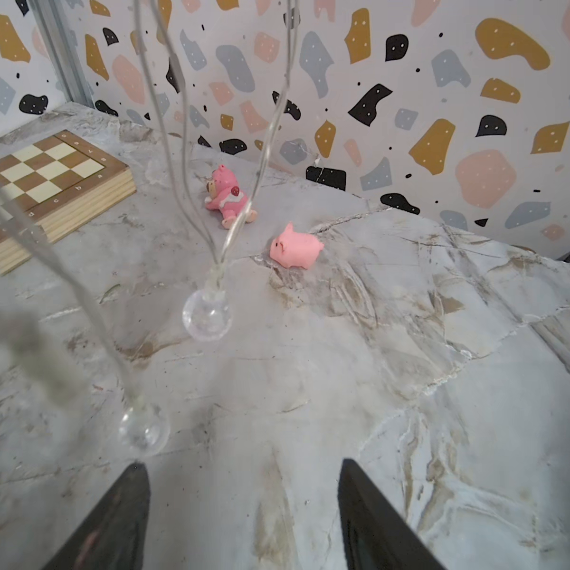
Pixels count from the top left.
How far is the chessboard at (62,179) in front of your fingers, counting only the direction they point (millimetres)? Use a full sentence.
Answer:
The forward offset of the chessboard at (62,179) from the gripper's fingertips along the approach axis is 286 millimetres.
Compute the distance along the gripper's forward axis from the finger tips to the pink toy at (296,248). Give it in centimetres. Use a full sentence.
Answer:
The gripper's remaining advance to be level with the pink toy at (296,248) is 21.4 centimetres.
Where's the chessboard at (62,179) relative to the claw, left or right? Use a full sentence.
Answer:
The lateral correction needed for the chessboard at (62,179) is to the left.
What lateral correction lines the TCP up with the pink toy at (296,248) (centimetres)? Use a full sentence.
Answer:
Lining my fingers up with the pink toy at (296,248) takes a sideways move of 4.6 centimetres to the right.
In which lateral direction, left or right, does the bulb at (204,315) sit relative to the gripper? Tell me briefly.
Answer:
The bulb at (204,315) lies to the gripper's left.
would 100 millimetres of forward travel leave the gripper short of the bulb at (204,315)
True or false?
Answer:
True.
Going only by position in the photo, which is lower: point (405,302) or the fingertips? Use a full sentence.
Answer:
The fingertips are lower in the photo.
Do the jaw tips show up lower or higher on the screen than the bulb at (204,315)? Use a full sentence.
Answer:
In the 2D image, the jaw tips appear lower than the bulb at (204,315).
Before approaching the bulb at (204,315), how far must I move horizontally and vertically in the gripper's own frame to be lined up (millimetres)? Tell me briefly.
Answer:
Move 34 millimetres to the left and 48 millimetres down.
